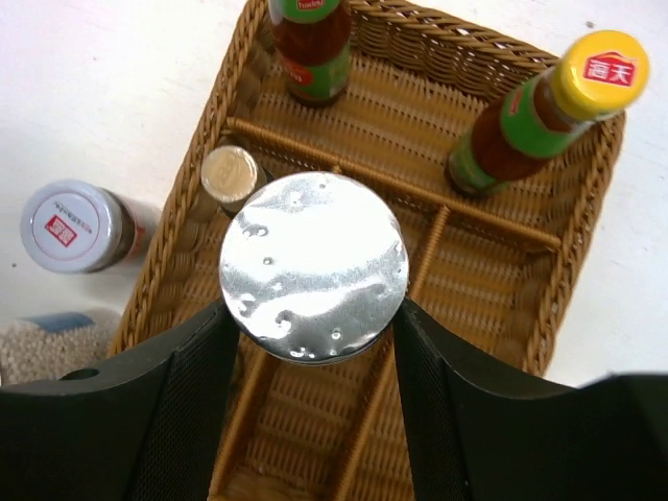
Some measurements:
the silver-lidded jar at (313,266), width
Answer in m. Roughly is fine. ~0.06 metres
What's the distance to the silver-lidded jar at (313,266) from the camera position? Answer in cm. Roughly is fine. ~13 centimetres
